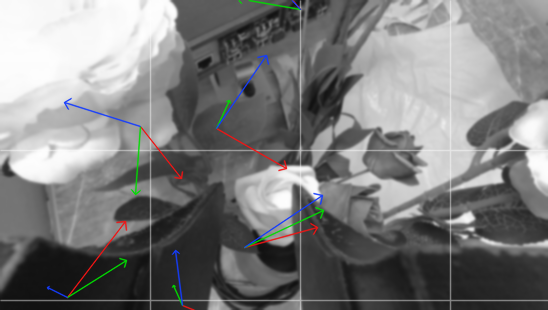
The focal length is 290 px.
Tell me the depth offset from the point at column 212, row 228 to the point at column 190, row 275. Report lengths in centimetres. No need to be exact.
-3 centimetres
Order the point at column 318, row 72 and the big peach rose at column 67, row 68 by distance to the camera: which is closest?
the big peach rose at column 67, row 68
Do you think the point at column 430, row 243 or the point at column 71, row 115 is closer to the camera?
the point at column 71, row 115
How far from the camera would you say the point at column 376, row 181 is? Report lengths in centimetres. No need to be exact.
52 centimetres
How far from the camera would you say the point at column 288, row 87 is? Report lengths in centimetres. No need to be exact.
54 centimetres
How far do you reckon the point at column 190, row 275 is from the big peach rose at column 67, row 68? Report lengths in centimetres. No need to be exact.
6 centimetres
